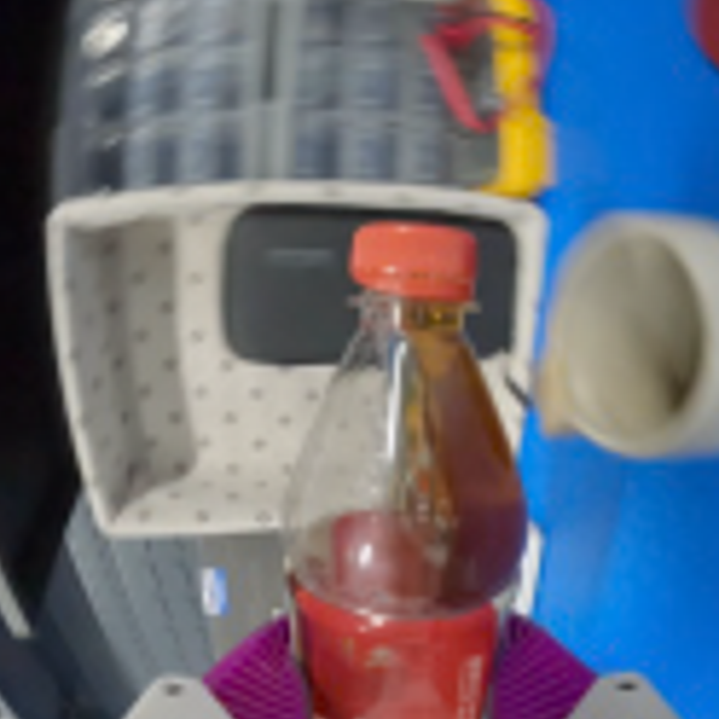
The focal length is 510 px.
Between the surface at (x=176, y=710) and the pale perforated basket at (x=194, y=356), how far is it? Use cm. 34.7 centimeters
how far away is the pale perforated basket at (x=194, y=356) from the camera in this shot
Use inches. 15.8 inches
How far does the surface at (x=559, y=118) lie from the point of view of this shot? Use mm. 318 millimeters
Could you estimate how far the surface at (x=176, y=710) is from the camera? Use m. 0.076 meters
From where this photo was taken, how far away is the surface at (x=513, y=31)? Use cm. 29.9 centimeters
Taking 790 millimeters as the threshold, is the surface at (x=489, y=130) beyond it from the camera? no
